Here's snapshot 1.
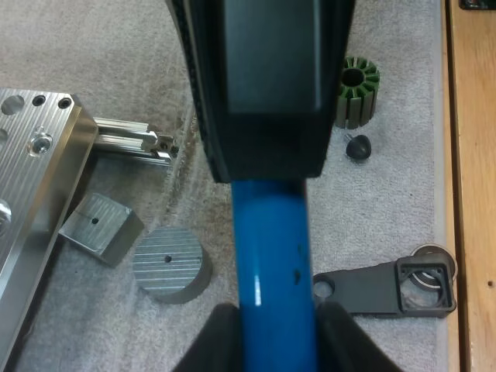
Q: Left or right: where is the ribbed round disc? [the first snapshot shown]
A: Left
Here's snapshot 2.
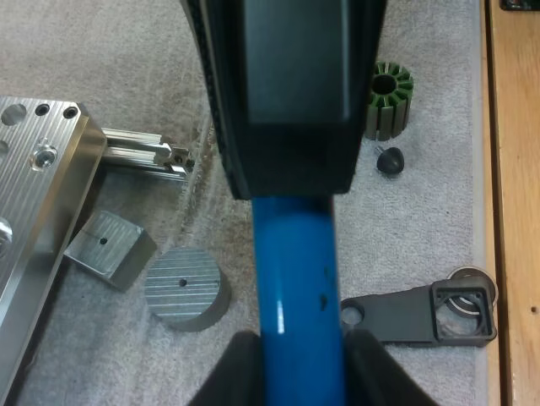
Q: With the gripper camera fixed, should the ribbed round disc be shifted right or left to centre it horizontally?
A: Right
